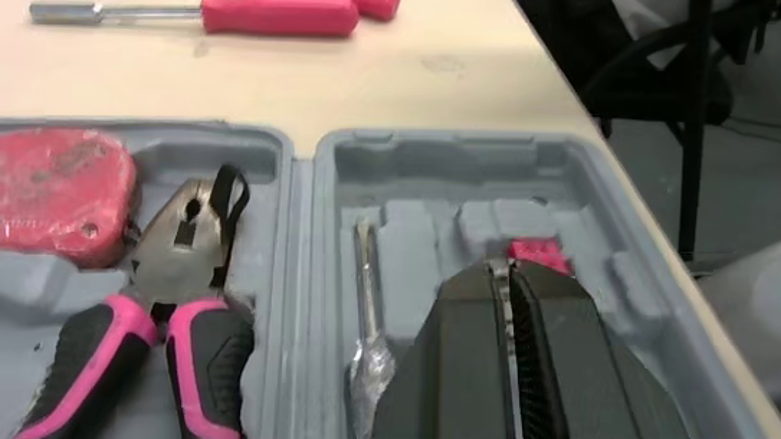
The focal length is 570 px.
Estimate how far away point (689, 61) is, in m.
0.93
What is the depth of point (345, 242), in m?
0.20
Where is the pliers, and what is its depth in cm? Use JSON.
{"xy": [180, 258], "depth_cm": 17.1}
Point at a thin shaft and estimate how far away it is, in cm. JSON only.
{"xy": [366, 233], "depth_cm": 20.1}
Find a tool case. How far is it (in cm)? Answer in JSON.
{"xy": [647, 396], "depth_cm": 6.5}
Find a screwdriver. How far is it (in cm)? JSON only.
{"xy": [263, 15], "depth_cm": 31.8}
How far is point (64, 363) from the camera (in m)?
0.14
